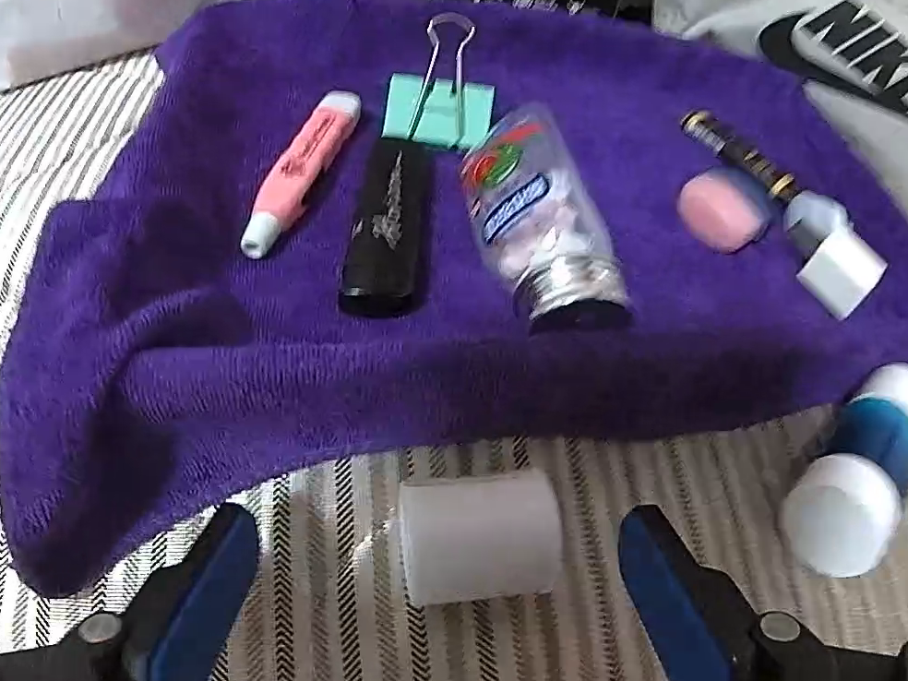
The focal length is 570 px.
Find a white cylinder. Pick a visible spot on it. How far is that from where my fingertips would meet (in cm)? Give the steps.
Where the fingertips would meet: pixel (438, 510), depth ≈ 13.1 cm
White cylinder: pixel (481, 534), depth ≈ 12.0 cm
Forward = object depth - fingertip depth = 12.0 - 13.1 = -1.1 cm
Right of the fingertips ≈ 0.9 cm
Down from the fingertips ≈ 0.3 cm
Distance = √(forward² + right² + down²) = √((-1.1)² + 0.9² + 0.3²) = 1.5 cm
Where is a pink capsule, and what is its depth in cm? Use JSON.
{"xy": [720, 208], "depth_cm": 19.7}
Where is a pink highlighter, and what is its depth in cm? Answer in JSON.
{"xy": [301, 170], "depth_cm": 17.9}
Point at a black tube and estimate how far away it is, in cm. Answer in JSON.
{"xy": [389, 224], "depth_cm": 17.1}
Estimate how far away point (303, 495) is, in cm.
13.7
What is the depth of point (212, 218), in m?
0.168
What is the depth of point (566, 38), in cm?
25.3
